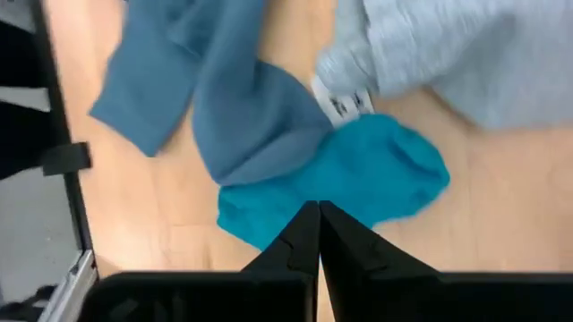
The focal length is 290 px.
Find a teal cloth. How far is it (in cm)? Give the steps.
Position in the image: (358, 179)
Endpoints: (242, 239), (430, 144)
Span in pixels = √((430 − 242)² + (239 − 144)²) = 211 px
Physical span ≈ 15.6 cm
Depth = focal length × physical span ÷ span in pixels = 290 × 15.6 ÷ 211 = 21.4 cm
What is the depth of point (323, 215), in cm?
8.8
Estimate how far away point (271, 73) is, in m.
0.215
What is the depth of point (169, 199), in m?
0.260
